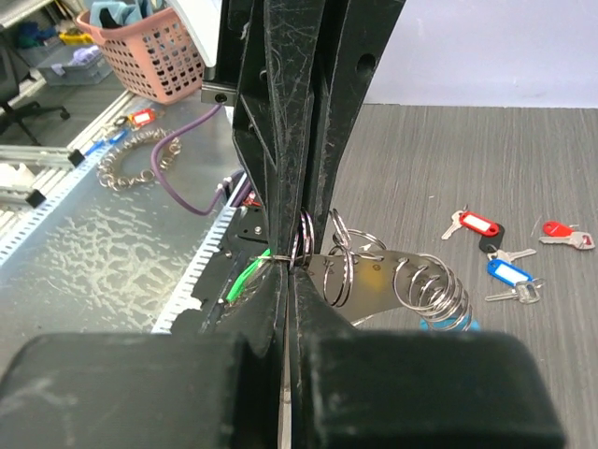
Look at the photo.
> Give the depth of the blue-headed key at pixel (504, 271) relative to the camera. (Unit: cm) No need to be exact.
I'd estimate 41 centimeters.
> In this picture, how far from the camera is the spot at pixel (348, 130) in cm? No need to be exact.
Its depth is about 14 centimeters.
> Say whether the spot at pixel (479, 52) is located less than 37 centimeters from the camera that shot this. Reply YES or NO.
NO.
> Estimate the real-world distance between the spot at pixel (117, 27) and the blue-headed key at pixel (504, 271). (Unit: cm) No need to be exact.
Roughly 81 centimeters in a straight line.
